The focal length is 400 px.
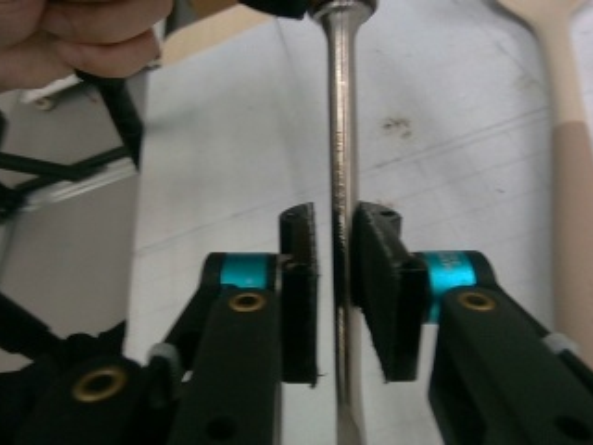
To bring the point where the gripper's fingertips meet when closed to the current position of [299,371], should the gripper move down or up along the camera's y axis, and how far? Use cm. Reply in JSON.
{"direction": "down", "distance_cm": 2.3}

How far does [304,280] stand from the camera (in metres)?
0.075

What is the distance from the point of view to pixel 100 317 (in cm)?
104.7

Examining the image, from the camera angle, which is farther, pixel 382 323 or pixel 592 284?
pixel 592 284

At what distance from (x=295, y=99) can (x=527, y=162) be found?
149 mm

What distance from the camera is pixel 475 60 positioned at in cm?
24.5

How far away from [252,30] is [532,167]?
0.256 metres

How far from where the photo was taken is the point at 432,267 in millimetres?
75

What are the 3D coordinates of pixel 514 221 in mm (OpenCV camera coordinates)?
(97, 0, 180)

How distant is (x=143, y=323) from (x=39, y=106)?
79.44 inches

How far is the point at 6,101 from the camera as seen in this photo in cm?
197.6

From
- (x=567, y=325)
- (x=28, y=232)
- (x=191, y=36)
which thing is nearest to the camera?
(x=567, y=325)

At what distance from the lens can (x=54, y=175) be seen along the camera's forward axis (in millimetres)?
1351

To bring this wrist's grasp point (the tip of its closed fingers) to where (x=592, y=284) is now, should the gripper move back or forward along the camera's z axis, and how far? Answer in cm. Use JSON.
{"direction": "forward", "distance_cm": 2.9}

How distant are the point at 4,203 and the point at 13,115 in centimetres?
70.3

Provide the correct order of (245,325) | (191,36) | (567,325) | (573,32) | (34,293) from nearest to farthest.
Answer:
(245,325) → (567,325) → (573,32) → (191,36) → (34,293)

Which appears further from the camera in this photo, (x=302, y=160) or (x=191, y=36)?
(x=191, y=36)

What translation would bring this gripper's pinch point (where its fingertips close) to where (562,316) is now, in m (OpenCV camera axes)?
(0.087, 0.027, 0.031)

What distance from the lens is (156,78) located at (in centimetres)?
35.0

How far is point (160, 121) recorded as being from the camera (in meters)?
0.309

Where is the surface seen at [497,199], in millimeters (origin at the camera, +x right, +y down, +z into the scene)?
(94, -11, 189)

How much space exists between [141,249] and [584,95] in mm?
256

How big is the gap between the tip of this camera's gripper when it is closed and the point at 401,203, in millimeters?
102

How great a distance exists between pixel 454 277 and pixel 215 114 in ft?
0.827

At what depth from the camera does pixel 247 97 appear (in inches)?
11.52

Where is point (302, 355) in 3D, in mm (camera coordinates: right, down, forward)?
(1, 25, 77)

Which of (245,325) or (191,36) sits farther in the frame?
(191,36)
